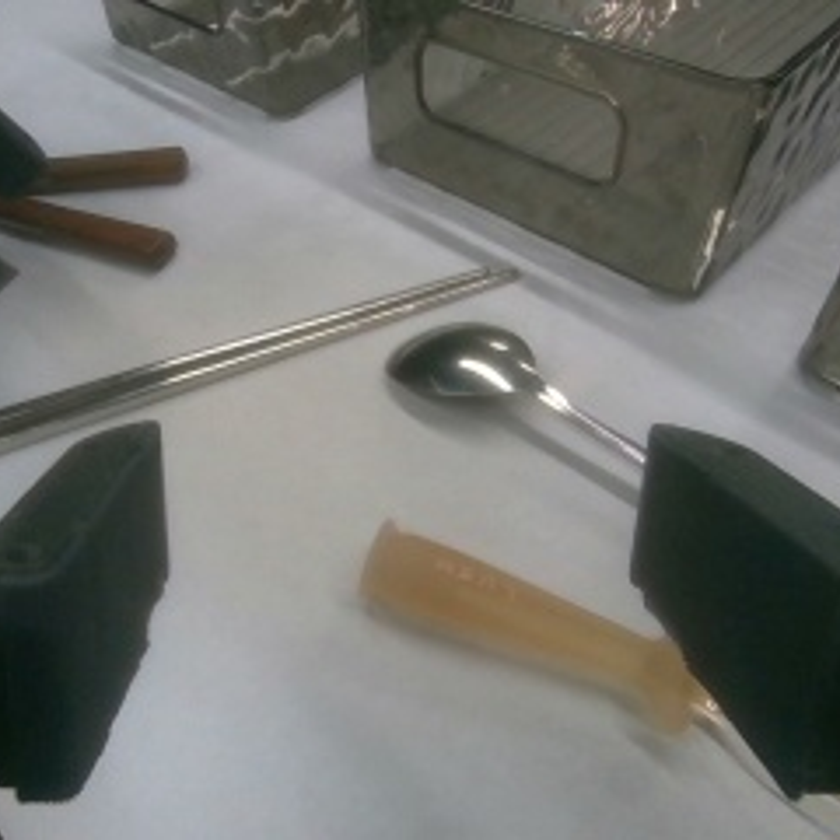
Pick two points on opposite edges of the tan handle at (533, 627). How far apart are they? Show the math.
True size ≈ 7.8 cm
Endpoints: (368, 556), (695, 698)
Size in pixels = √((695 - 368)² + (698 - 556)²) = 357 px
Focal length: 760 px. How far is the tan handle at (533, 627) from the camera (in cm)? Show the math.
Depth = focal length · true size / size in pixels = 760 · 7.8 / 357 = 16.6 cm
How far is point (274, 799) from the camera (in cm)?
16.8
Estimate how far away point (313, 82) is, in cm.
35.4
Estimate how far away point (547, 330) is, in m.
0.25
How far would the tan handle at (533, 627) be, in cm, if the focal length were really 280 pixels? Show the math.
Depth = focal length · true size / size in pixels = 280 · 7.8 / 357 = 6.1 cm
